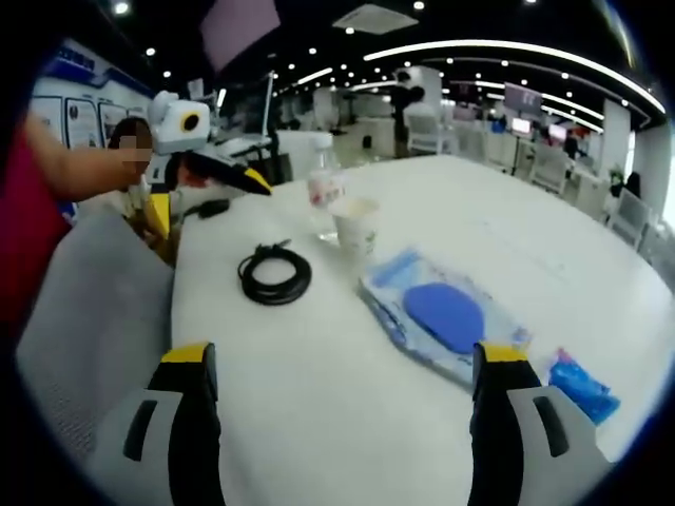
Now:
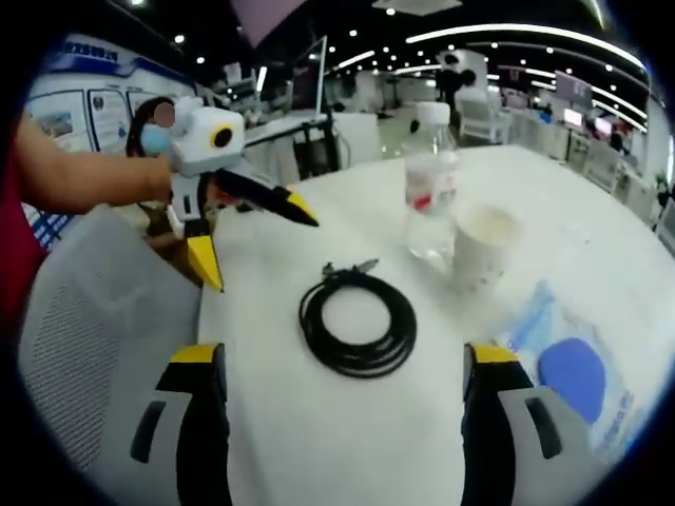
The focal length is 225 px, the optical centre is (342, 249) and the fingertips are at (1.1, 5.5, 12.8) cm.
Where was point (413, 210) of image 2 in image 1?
[312, 206]
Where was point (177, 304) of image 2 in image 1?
[156, 278]
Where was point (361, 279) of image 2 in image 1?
[279, 252]
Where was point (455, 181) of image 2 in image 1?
[336, 184]
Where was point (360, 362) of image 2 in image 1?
[271, 293]
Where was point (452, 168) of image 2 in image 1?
[336, 175]
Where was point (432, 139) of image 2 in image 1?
[321, 157]
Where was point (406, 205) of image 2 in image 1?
[309, 203]
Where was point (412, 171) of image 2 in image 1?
[311, 179]
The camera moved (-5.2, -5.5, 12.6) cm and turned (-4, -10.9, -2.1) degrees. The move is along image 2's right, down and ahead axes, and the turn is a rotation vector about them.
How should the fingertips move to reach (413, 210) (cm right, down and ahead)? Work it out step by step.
In image 1: (312, 206)
Lens distortion: too large to triangulate
Depth ≈ 23.3 cm
Right of the camera ≈ 7.8 cm
Down from the camera ≈ -4.2 cm
Offset = (right, down, depth) − fingertips = (7.8, -4.2, 23.3) − (1.1, 5.5, 12.8) = (6.7, -9.7, 10.5) cm
Would closing now pinch that exact spot? no
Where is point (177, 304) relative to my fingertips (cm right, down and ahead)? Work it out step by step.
In image 1: (156, 278)
Lens distortion: too large to triangulate
Depth ≈ 21.3 cm
Right of the camera ≈ -20.0 cm
Down from the camera ≈ 6.7 cm
Offset = (right, down, depth) − fingertips = (-20.0, 6.7, 21.3) − (1.1, 5.5, 12.8) = (-21.1, 1.2, 8.5) cm
Would closing now pinch that exact spot? no
